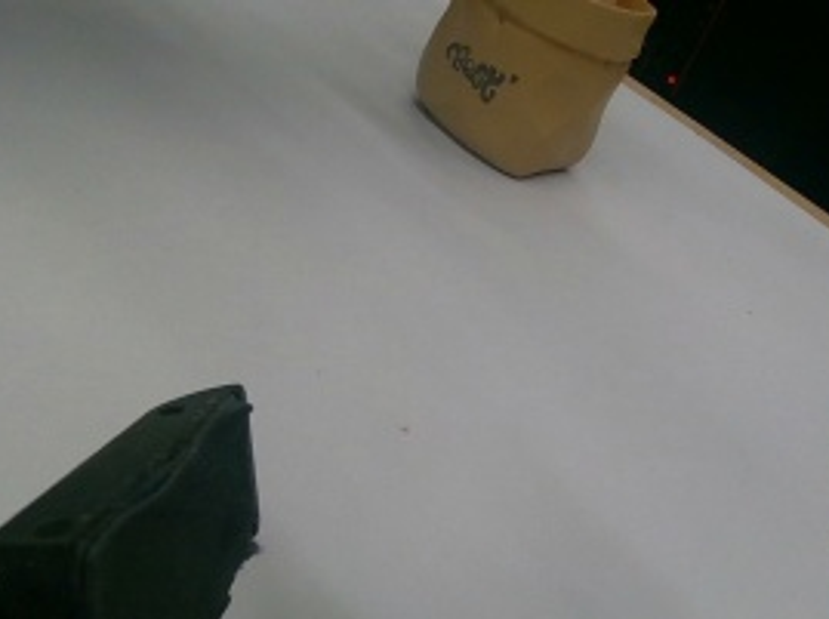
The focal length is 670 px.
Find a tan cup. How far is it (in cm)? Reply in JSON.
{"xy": [528, 60], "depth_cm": 26.0}
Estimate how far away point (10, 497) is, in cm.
12.2
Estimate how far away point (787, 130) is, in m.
1.61
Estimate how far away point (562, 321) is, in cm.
23.0
